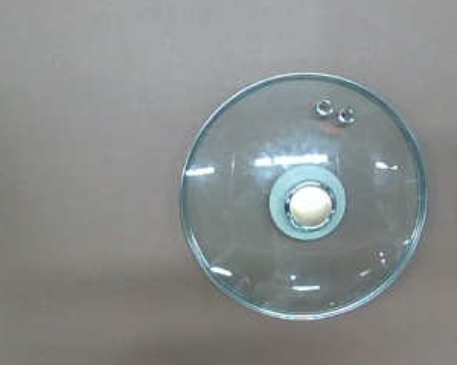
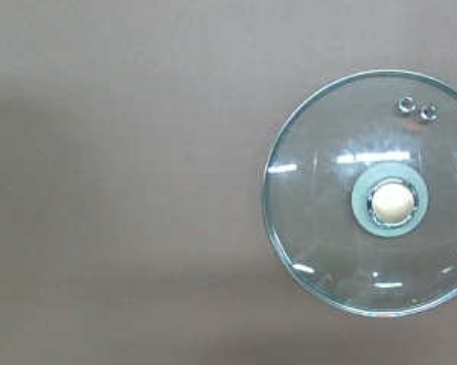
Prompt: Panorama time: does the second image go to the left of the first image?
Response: yes

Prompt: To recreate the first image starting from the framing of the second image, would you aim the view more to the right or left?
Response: right

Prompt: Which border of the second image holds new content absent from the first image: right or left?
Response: left

